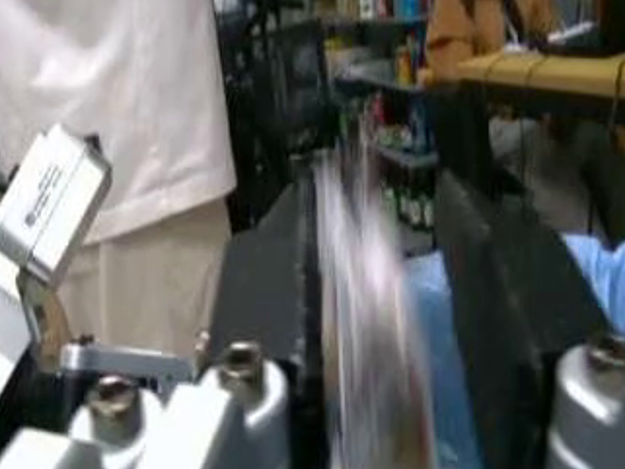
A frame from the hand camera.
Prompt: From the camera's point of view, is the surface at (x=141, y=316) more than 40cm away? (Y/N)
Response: Y

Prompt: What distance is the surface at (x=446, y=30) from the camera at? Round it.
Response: Around 210cm

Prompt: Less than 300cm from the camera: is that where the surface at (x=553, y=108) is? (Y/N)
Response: Y

